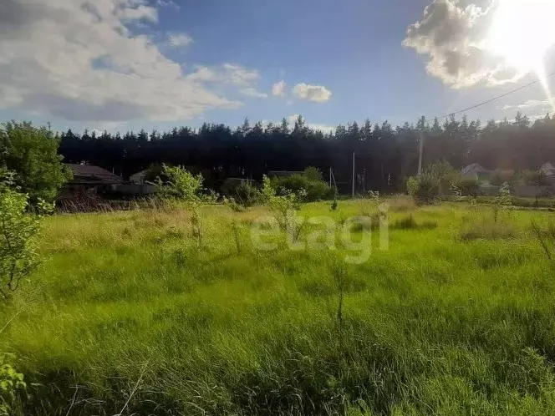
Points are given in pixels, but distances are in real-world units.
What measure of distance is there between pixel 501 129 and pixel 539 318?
279 ft

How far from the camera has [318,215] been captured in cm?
1274

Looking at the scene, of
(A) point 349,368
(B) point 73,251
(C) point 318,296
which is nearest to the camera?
(A) point 349,368

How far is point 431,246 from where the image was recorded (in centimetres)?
709

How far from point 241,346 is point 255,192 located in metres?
12.1

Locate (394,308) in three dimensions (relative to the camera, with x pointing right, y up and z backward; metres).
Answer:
(1.45, -1.25, -4.13)

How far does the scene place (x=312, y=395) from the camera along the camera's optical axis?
124 inches

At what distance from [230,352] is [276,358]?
0.46m

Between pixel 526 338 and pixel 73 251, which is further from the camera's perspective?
pixel 73 251

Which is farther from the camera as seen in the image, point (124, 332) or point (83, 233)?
point (83, 233)

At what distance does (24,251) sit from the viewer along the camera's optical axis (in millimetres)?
5093

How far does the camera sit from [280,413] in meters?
2.97

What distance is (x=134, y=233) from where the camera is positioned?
963cm

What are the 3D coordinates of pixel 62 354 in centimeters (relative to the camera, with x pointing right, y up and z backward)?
(-208, -146, -366)

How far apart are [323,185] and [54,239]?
937 inches

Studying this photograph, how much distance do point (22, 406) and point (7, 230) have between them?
2.56 meters

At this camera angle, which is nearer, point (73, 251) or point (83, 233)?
point (73, 251)

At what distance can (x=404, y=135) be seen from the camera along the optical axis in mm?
71845

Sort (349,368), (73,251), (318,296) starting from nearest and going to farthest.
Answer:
(349,368), (318,296), (73,251)

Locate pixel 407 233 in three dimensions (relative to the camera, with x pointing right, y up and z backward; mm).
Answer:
(3607, -719, -9305)

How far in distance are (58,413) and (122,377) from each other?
1.86 ft

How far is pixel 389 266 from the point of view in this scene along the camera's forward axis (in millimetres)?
5809

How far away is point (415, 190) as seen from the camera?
2353cm
